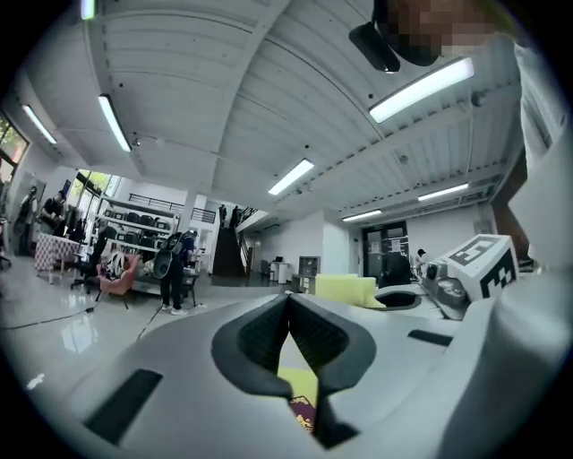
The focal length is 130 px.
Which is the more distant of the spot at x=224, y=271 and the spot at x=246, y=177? spot at x=224, y=271
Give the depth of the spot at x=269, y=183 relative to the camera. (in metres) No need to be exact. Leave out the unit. 3.1
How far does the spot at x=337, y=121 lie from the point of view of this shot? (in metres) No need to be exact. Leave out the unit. 1.4
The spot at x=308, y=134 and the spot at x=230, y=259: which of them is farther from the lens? spot at x=230, y=259
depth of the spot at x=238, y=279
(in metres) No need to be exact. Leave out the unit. 4.6
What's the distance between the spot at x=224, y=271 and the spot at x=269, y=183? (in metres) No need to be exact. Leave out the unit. 3.9
